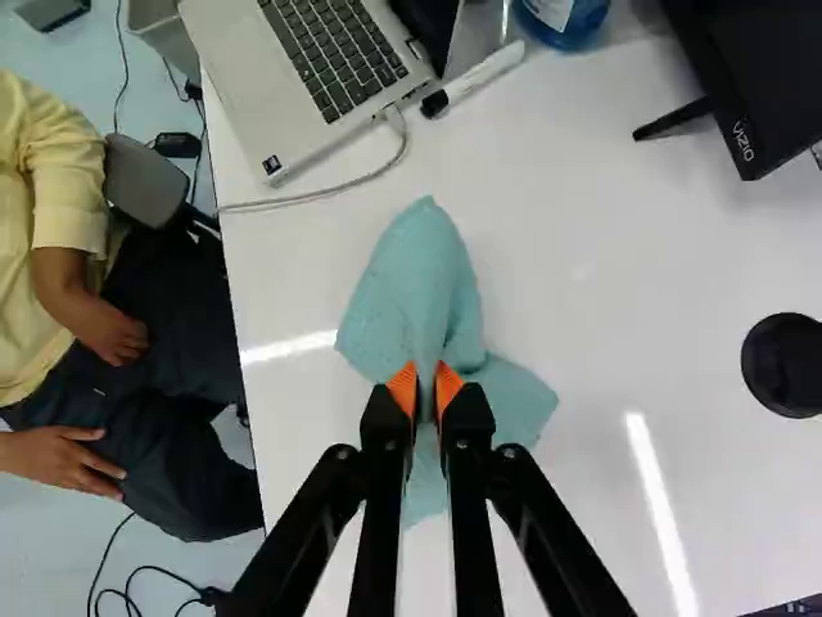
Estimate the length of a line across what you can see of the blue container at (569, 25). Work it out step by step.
Actual size ≈ 7.4 cm
Edges: (524, 25), (600, 25)
Size in pixels = 600 - 524 = 76 px
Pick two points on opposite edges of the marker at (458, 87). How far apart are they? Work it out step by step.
Actual size ≈ 12.4 cm
Edges: (421, 112), (524, 46)
Size in pixels = √((524 - 421)² + (112 - 46)²) = 122 px
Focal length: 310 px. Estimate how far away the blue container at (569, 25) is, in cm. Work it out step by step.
Depth = focal length · actual size / size in pixels = 310 · 7.4 / 76 = 30.2 cm
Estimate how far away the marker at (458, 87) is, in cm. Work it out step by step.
Depth = focal length · actual size / size in pixels = 310 · 12.4 / 122 = 31.5 cm
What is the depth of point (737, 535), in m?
0.236
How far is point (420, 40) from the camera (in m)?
0.320
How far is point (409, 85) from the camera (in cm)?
31.8
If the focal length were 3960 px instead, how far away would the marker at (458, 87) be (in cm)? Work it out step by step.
Depth = focal length · actual size / size in pixels = 3960 · 12.4 / 122 = 402.5 cm
